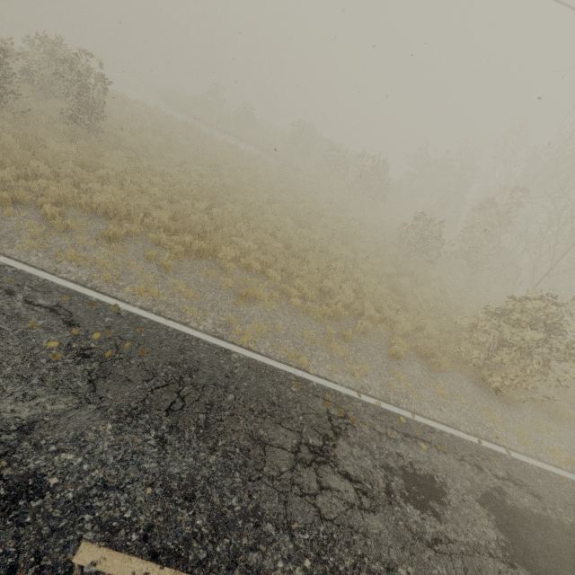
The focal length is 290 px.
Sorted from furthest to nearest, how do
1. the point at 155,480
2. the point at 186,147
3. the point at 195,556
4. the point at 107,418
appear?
the point at 186,147
the point at 107,418
the point at 155,480
the point at 195,556

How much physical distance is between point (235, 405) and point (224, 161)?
1565 centimetres

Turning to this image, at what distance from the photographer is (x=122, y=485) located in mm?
3670

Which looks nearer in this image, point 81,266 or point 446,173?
point 81,266

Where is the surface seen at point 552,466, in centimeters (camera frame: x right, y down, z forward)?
(651, 440, 705)

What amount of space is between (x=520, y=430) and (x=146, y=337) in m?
9.90

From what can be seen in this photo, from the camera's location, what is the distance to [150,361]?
5230 mm

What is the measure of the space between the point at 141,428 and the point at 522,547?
22.2 ft

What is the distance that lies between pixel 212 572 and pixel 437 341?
28.5ft

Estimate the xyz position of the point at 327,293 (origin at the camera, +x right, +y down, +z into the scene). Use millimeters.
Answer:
(1434, 209, 10312)

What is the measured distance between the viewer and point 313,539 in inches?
156

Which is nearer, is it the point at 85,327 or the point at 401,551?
the point at 401,551

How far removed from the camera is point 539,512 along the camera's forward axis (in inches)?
226

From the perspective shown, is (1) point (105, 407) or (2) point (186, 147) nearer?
(1) point (105, 407)

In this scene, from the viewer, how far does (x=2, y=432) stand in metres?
3.65

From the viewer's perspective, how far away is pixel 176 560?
332 cm

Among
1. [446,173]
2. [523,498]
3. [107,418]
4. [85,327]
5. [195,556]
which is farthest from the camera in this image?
[446,173]

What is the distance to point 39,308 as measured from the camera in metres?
5.27

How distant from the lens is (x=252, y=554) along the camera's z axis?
11.8 feet

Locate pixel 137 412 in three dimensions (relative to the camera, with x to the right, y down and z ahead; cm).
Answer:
(-232, 193, 443)

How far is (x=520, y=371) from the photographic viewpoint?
8.04 meters

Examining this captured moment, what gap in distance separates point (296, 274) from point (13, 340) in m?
7.31

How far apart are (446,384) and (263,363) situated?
18.5ft
